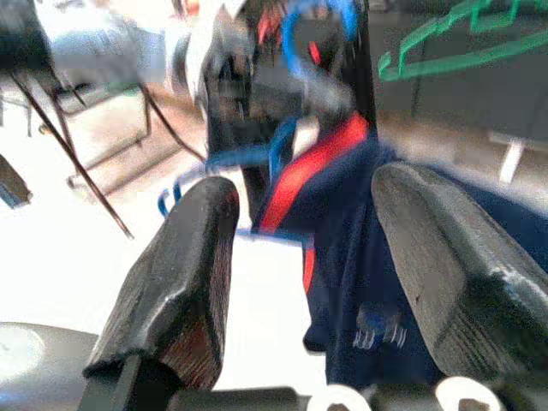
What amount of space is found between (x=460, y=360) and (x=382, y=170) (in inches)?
2.12

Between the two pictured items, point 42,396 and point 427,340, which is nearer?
point 427,340

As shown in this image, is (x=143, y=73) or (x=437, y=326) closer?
(x=437, y=326)

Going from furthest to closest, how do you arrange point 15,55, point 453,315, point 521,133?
point 521,133 > point 15,55 > point 453,315

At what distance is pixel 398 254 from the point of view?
0.088 metres

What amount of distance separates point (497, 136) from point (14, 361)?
3.802ft

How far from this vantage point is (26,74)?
0.260 metres

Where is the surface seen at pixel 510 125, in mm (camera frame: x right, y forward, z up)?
(652, 954, 209)

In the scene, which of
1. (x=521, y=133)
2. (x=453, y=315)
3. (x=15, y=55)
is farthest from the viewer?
(x=521, y=133)

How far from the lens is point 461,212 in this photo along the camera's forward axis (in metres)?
0.067

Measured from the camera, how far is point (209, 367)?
0.221 feet

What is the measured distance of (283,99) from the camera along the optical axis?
23.9 cm

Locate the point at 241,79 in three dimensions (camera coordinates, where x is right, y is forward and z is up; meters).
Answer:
(-0.028, 0.259, 0.092)

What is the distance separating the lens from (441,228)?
0.066 m

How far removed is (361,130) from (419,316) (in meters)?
0.186

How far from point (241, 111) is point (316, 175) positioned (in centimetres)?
8.9

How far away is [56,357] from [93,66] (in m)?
0.244

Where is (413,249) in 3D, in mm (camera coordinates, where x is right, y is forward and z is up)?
(31, 78, -11)

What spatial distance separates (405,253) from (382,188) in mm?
24

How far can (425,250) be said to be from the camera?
0.235ft

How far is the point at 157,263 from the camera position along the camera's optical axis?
2.48 inches

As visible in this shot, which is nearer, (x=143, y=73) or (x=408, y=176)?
(x=408, y=176)

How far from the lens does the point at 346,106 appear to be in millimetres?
239
